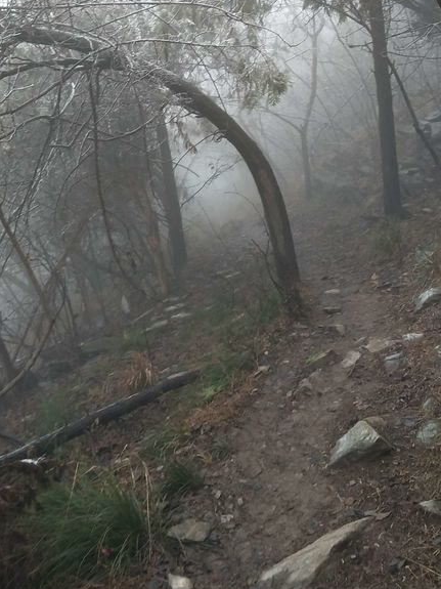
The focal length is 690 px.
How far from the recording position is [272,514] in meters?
4.32

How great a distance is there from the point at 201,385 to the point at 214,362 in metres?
0.42

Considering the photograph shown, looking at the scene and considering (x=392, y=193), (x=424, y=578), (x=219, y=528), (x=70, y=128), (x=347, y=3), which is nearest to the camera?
(x=424, y=578)

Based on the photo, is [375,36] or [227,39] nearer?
[227,39]

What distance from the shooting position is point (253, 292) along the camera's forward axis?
29.3 ft

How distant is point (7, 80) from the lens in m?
7.88

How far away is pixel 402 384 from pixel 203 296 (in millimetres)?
5688

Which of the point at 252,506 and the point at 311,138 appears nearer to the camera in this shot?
the point at 252,506

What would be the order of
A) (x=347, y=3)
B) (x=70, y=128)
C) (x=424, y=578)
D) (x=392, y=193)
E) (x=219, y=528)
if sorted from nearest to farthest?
(x=424, y=578), (x=219, y=528), (x=70, y=128), (x=347, y=3), (x=392, y=193)

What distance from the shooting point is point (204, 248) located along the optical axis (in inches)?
577

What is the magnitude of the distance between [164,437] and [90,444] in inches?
27.7

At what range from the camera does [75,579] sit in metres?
3.93

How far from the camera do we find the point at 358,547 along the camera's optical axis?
371 cm

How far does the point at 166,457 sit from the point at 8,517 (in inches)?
49.0

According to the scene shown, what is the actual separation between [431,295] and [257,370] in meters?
1.90

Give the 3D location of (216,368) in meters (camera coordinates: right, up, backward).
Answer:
(-0.04, -0.65, -6.38)

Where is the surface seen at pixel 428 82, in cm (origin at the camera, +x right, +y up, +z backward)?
(502, 510, -1627)

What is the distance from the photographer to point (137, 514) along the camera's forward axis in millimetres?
4105

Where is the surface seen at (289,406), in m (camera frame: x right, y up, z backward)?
(0.53, -0.86, -5.57)

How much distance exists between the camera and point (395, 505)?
3.91 metres

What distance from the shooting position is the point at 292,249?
832 centimetres

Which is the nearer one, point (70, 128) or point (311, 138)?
point (70, 128)

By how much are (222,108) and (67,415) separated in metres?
4.65
